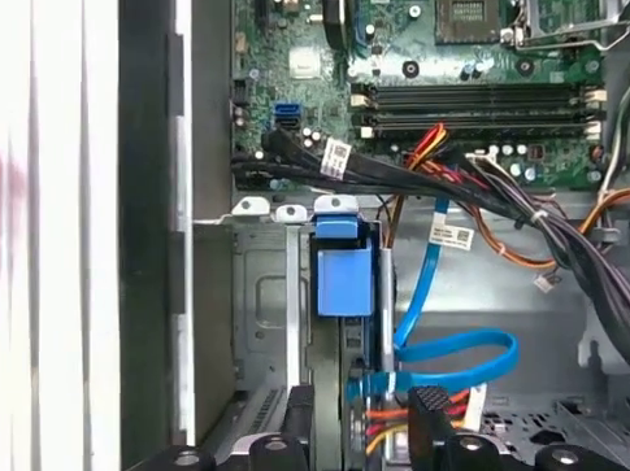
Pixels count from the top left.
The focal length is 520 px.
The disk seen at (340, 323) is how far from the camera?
It's 20.9 centimetres away.
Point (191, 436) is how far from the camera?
It's 20.2 centimetres away.
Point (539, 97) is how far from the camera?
It's 32.1 centimetres away.
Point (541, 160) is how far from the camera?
It's 32.8 centimetres away.
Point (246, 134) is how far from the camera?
It's 34.4 centimetres away.
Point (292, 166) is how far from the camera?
It's 28.8 centimetres away.
